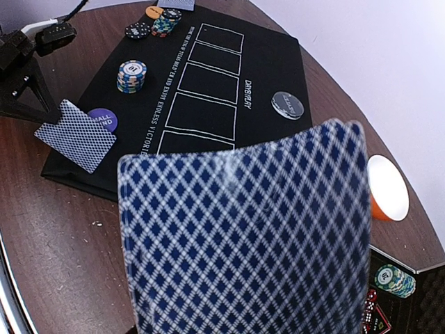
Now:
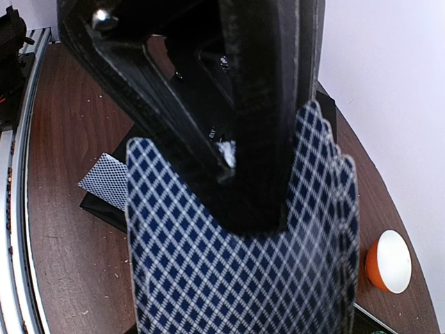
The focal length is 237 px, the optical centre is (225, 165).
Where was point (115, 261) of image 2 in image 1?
[83, 226]
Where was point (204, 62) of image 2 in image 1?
moved
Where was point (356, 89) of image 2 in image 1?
[318, 25]
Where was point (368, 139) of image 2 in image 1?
[338, 72]
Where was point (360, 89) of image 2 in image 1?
[322, 24]
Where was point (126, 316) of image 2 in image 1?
[103, 284]
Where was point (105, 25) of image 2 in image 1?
moved
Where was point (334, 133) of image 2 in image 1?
[301, 69]
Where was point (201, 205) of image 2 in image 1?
moved
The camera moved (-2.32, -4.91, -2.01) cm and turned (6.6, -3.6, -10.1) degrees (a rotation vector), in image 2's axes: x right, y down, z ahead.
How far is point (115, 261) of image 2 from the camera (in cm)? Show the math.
Match in image 1: (83, 226)
Lens distortion: too large to triangulate
Estimated depth: about 24.0 cm
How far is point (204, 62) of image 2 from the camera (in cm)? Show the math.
Match in image 1: it moved, so can't triangulate
Estimated depth: about 8.4 cm
